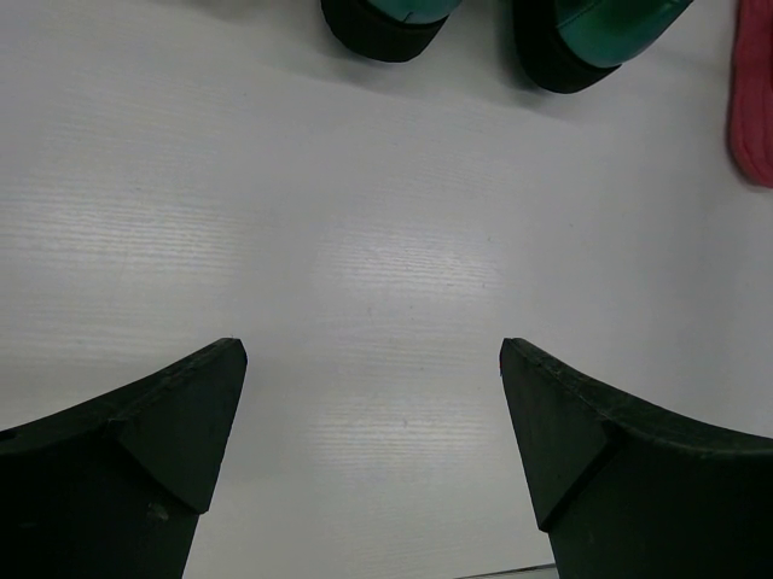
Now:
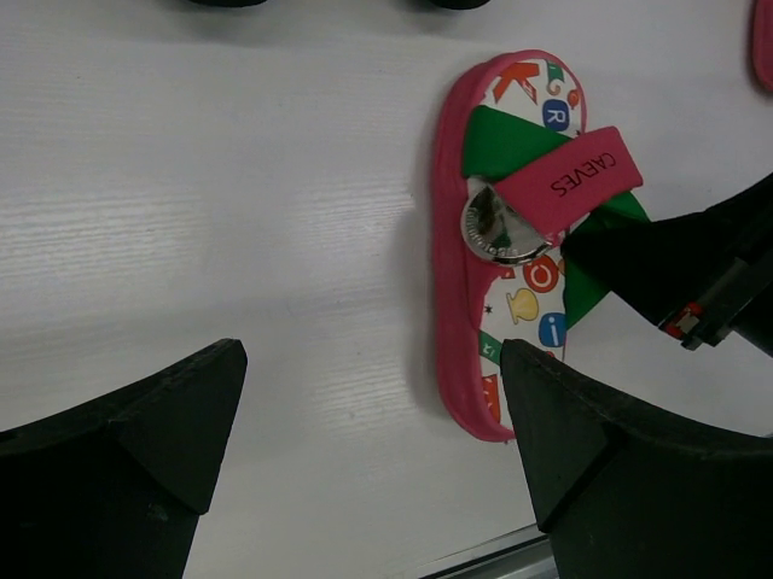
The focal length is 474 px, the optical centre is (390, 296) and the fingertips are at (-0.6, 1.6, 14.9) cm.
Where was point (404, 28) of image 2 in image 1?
[504, 99]
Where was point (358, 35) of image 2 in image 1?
[467, 98]
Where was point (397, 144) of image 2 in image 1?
[483, 192]
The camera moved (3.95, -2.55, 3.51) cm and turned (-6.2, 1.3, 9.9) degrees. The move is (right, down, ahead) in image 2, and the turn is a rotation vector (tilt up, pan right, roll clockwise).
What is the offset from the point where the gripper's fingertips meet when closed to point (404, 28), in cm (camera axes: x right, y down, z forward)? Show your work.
In image 1: (504, 99)
Lens distortion: small
Corrected for the turn = (504, 99) rotated by (6.2, -1.3, -9.9) degrees = (457, 20)
Shift in x = 457 - 404 = 53 px
Pixels from centre = 457 - 390 = 67 px
Depth = (focal length * move right - pixels from centre * move ahead) / shift = (474 * 3.95 - 67 * 3.51) / 53 = (1872.3 - 235.17) / 53 = 1637.13 / 53 = 30.9 cm
Right of the camera: about 0.9 cm
Down from the camera: about -17.7 cm
From the fingertips = (right, down, depth) - fingertips = (0.9, -17.7, 30.9) - (-0.6, 1.6, 14.9) = (1.5, -19.3, 16.0) cm
Between the fingers? no
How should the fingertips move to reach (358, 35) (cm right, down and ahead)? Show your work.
In image 1: (467, 98)
Lens distortion: small
Corrected for the turn = (467, 98) rotated by (6.2, -1.3, -9.9) degrees = (418, 25)
Shift in x = 418 - 358 = 60 px
Pixels from centre = 418 - 390 = 28 px
Depth = (focal length * move right - pixels from centre * move ahead) / shift = (474 * 3.95 - 28 * 3.51) / 60 = (1872.3 - 98.28) / 60 = 1774.02 / 60 = 29.6 cm
Right of the camera: about -2.0 cm
Down from the camera: about -16.5 cm
From the fingertips = (right, down, depth) - fingertips = (-2.0, -16.5, 29.6) - (-0.6, 1.6, 14.9) = (-1.4, -18.1, 14.7) cm
Between the fingers? no
